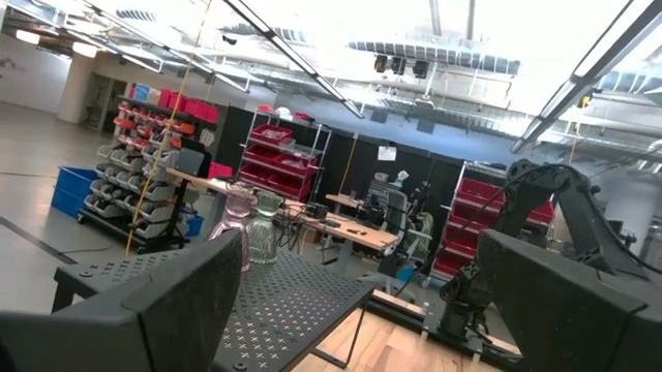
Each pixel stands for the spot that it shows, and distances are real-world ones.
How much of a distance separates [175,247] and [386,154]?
268.6cm

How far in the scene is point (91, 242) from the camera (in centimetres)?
267.4

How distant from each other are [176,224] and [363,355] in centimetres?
282.5

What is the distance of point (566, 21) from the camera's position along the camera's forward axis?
2676 mm

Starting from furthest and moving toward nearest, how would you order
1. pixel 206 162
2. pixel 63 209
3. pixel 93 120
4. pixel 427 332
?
pixel 93 120 > pixel 63 209 > pixel 206 162 > pixel 427 332

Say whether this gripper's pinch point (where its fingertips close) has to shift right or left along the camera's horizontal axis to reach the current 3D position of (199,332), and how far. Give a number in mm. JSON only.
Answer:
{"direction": "left", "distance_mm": 42}

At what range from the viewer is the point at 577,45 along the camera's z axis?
2.896m

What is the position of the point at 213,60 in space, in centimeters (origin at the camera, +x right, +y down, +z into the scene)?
(-174.6, -187.5, 484.4)

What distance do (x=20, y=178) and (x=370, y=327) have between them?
4627 mm

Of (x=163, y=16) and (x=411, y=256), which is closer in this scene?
(x=411, y=256)

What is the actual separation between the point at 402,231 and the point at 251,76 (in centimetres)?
316.1

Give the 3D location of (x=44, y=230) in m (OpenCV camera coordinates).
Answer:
(-2.288, 0.330, 2.626)

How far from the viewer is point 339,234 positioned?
2.099 meters

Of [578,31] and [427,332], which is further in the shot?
[578,31]

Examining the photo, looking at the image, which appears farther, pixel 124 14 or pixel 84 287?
pixel 124 14

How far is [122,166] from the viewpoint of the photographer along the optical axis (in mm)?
2855

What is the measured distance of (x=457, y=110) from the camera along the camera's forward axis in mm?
4341

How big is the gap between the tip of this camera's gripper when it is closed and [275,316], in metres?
0.239

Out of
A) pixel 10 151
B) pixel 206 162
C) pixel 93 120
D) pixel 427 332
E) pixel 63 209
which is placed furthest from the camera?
pixel 93 120

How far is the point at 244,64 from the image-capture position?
484.3 cm

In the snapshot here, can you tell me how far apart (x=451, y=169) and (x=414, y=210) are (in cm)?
88.9

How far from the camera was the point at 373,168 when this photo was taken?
4.403 meters

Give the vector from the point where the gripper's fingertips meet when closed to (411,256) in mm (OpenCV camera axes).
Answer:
(799, 687, 3399)

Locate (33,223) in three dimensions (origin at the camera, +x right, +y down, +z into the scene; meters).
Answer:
(-2.453, 0.281, 2.708)

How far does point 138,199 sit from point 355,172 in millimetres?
2559

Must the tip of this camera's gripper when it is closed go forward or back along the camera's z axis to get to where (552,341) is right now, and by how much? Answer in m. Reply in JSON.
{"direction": "back", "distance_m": 0.034}

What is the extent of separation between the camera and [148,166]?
8.920 ft
